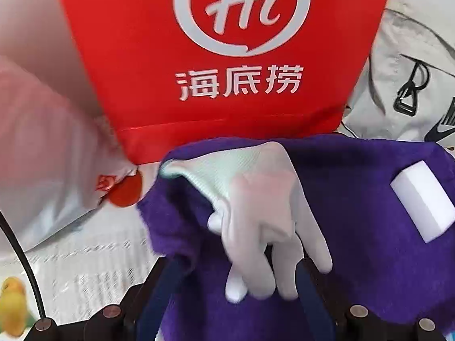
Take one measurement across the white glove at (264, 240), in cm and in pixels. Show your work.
Physical size ≈ 12.8 cm
Endpoints: (217, 151), (295, 298)
Apparent size = √((295 − 217)² + (298 − 151)²) = 166 px
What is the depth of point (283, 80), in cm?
17.4
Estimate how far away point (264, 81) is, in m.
0.17
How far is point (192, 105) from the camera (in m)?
0.18
